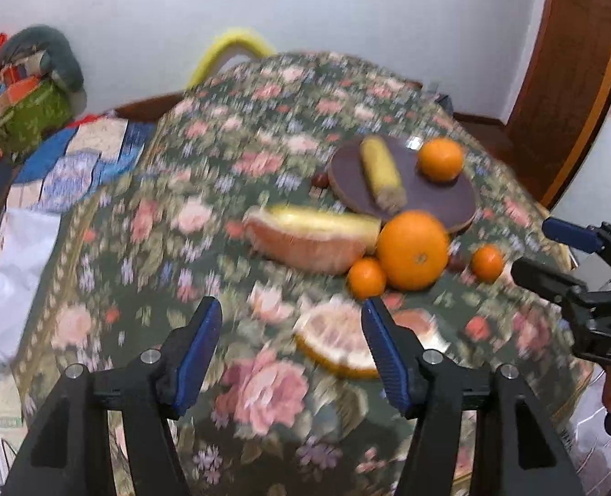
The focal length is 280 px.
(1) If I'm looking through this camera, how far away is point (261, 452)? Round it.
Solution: 0.14 m
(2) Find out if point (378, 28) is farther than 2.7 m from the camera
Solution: Nope
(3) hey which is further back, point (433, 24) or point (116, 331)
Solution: Point (433, 24)
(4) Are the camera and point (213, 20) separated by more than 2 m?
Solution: Nope
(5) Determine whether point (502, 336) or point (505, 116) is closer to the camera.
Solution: Point (502, 336)
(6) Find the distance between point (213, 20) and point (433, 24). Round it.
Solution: 1.26 m
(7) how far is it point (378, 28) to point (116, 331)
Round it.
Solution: 1.70 m
